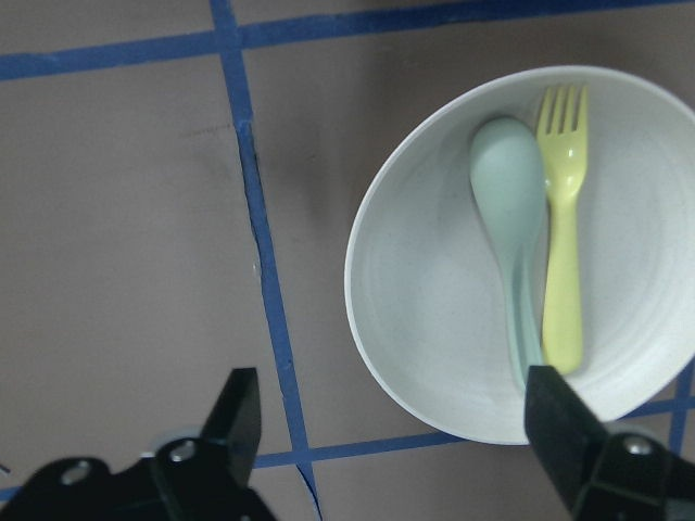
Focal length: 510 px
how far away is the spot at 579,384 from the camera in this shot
Approx. 29 centimetres.
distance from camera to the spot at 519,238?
Approx. 25 centimetres.
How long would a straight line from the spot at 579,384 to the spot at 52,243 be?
Approx. 30 centimetres.
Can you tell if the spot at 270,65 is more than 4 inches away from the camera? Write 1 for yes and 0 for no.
1
